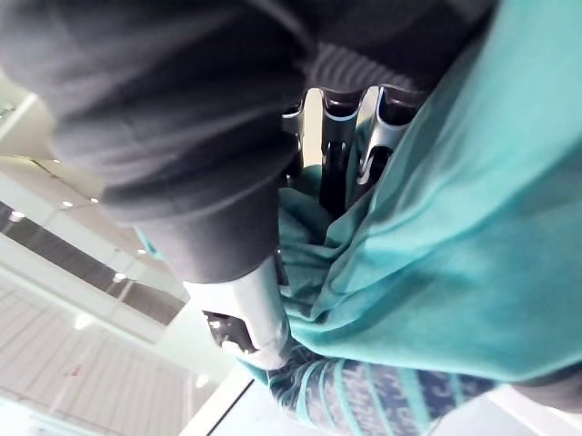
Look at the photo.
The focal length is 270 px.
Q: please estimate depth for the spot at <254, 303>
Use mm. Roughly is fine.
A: 76
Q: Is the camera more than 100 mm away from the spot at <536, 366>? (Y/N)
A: N
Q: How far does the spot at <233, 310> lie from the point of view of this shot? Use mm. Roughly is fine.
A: 76
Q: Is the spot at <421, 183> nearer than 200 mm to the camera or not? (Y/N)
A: Y
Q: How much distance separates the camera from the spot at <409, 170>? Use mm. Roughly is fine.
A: 72
